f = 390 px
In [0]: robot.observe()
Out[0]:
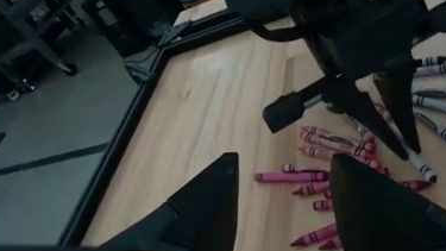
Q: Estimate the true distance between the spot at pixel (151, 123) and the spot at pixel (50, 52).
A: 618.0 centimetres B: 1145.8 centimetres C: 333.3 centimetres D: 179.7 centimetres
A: C
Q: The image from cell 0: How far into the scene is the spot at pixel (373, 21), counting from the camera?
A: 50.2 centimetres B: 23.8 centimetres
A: B
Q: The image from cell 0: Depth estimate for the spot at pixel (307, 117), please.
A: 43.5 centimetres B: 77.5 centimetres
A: A
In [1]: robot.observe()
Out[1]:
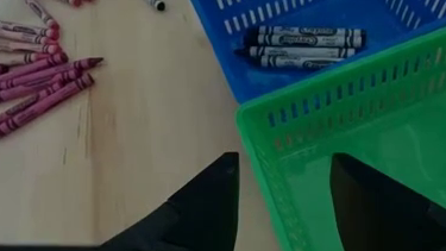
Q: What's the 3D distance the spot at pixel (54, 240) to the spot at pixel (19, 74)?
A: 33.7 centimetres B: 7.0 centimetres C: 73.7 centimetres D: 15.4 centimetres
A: D
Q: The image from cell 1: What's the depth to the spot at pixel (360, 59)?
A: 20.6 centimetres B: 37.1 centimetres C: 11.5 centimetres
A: A
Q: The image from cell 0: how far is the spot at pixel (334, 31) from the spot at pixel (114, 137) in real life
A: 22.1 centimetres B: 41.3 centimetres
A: B
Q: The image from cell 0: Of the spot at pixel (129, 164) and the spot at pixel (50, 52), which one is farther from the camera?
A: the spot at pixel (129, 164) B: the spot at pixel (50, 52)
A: B
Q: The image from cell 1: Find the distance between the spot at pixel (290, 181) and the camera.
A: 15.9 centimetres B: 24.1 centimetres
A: B
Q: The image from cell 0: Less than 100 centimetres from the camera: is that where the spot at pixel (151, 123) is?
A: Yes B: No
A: A
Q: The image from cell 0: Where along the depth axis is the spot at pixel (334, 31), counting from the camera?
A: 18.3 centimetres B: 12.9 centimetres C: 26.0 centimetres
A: C
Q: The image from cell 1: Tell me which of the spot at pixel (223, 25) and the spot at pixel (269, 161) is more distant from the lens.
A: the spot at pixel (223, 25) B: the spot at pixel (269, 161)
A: A
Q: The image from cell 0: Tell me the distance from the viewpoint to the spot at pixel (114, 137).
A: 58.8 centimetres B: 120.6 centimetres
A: A
